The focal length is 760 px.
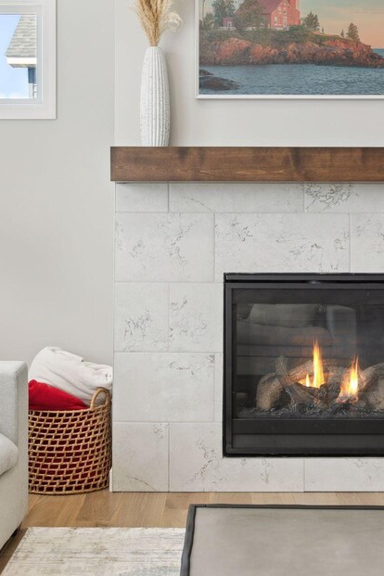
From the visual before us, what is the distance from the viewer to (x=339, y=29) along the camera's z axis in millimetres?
3372

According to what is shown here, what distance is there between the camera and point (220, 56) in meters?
3.35

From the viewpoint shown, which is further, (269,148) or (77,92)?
(77,92)

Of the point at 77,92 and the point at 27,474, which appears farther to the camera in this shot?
the point at 77,92

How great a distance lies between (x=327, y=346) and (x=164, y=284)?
0.79 m

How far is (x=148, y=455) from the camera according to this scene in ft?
11.1

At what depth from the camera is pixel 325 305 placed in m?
3.39

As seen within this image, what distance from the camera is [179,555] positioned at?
2.68 meters

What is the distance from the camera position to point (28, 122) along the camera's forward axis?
3.87 m

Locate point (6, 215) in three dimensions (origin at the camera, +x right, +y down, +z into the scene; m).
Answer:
(-0.96, -0.38, 3.91)

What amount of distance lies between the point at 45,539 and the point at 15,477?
268 mm

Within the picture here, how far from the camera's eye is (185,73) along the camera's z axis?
3365mm

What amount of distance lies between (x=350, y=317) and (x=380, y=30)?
131cm

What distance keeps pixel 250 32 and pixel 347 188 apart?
0.83 m

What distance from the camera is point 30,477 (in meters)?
3.42

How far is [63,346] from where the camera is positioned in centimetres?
395

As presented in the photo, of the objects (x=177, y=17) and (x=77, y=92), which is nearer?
(x=177, y=17)

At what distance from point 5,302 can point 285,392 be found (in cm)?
153

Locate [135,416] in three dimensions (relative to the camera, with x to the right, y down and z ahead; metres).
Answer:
(-0.25, 0.57, 3.38)

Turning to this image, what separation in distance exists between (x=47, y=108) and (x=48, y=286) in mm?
913

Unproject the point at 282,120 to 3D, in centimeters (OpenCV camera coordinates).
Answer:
(41, -76, 338)
